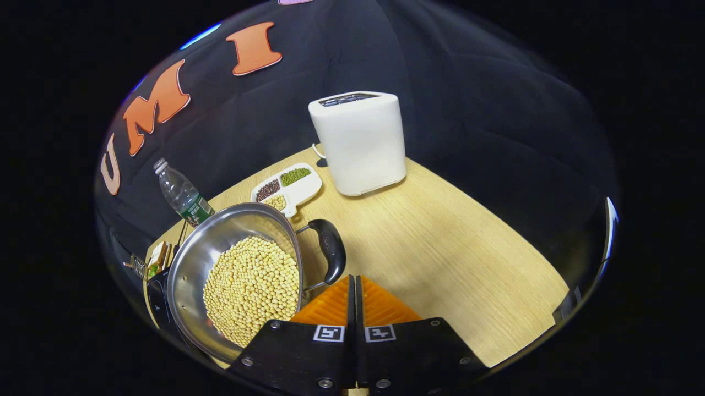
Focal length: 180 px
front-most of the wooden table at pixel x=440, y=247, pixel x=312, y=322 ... pixel x=312, y=322
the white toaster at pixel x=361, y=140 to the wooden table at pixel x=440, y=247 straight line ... 16.9 cm
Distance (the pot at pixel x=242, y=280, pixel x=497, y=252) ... 32.5 cm
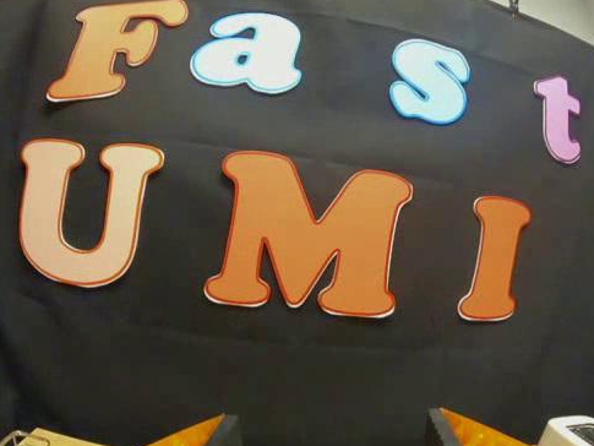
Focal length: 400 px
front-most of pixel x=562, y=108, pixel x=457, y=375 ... pixel x=457, y=375
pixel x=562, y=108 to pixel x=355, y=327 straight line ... 86.1 cm
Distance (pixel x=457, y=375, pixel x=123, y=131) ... 87.3 cm
